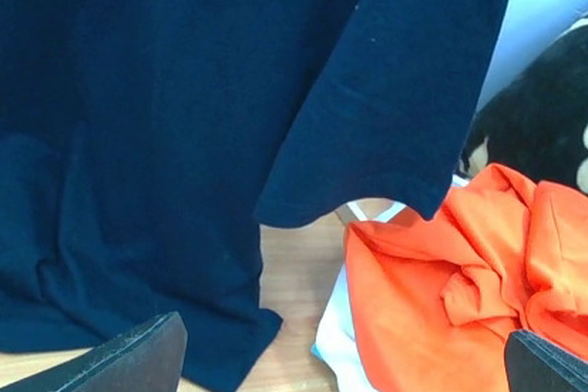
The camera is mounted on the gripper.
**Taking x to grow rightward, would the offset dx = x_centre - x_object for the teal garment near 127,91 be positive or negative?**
positive

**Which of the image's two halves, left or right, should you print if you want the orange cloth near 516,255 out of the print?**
left

